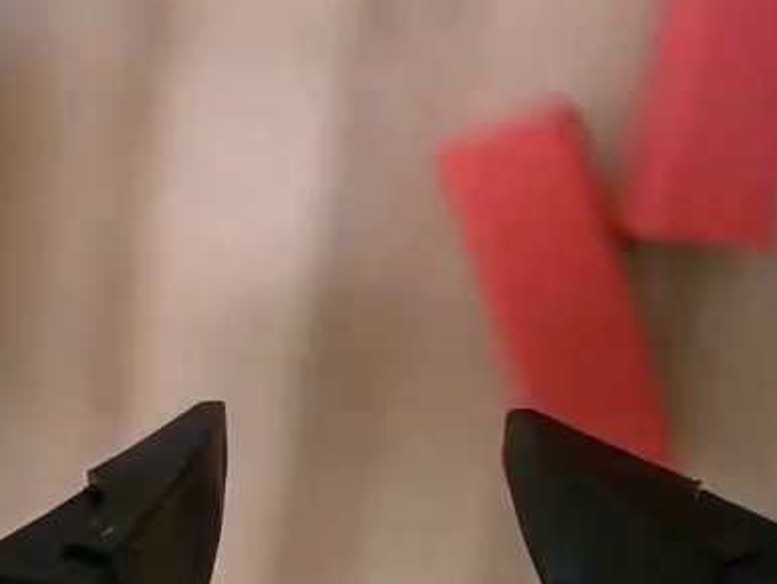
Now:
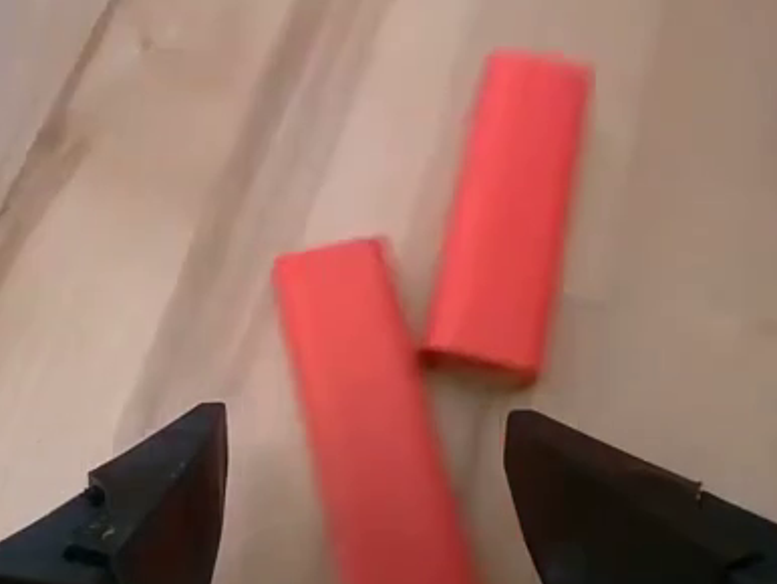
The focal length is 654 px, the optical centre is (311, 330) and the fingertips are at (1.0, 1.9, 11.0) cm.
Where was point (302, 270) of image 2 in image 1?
[471, 160]
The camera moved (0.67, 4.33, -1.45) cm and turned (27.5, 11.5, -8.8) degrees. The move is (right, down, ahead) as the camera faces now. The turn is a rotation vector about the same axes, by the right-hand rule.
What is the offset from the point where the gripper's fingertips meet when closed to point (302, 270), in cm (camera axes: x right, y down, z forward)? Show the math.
In image 1: (471, 160)
Lens distortion: small
Corrected for the turn = (471, 160) rotated by (-27.5, -11.5, 8.8) degrees = (334, 496)
Disparity in y = 496 - 270 = 226 px
Pixels from centre = 496 - 330 = 166 px
Depth = (focal length × move down - pixels from centre × move ahead) / disparity = (654 × 4.33 - 166 × (-1.45)) / 226 = (2831.82 - (-240.7)) / 226 = 3072.52 / 226 = 13.6 cm
Right of the camera = (x - centre x) × depth / focal length = (302 - 311) × 13.6 / 654 = -0.2 cm
Down from the camera = (y - centre y) × depth / focal length = (270 - 330) × 13.6 / 654 = -1.2 cm
From the fingertips = (right, down, depth) - fingertips = (-0.2, -1.2, 13.6) - (1.0, 1.9, 11.0) = (-1.2, -3.1, 2.6) cm
Would closing now pinch that exact spot? no
